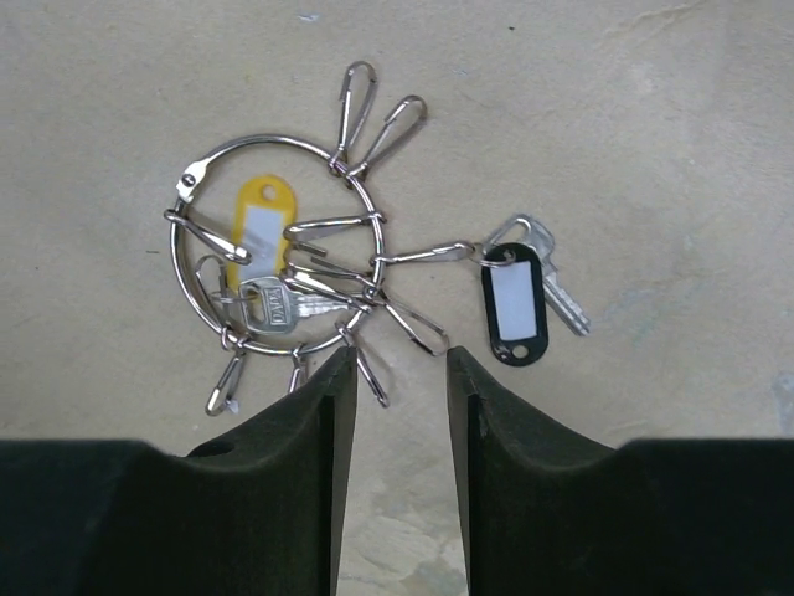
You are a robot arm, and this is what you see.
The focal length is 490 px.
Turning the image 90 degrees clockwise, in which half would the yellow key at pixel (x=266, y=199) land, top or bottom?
top
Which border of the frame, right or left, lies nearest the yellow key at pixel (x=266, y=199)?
left
